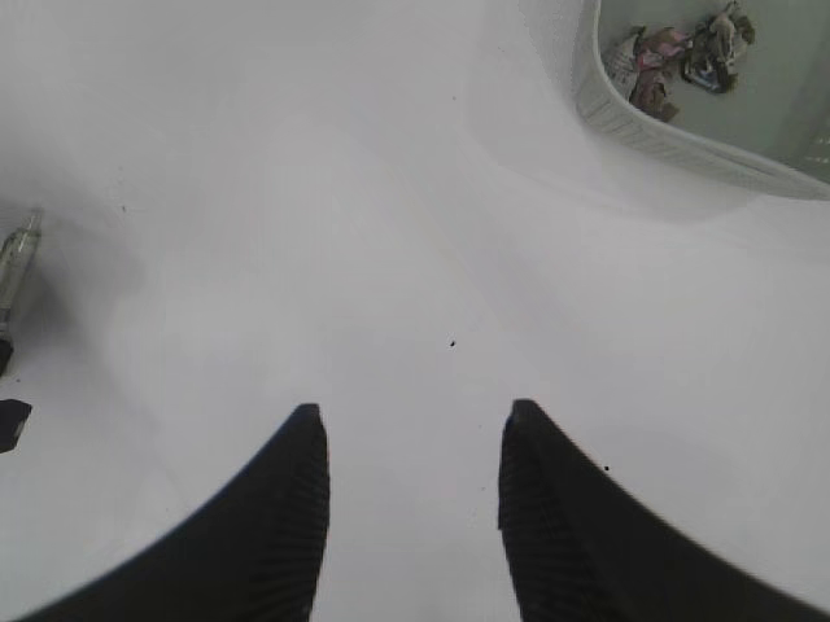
Distance the end effector must still advance to draw level with the grey pen seen at (18, 252) (cm)?
22.0 cm.
How far across, left or right, is the grey pen seen at (18, 252) from the jaws (cm)?
Left by 20.2 cm.
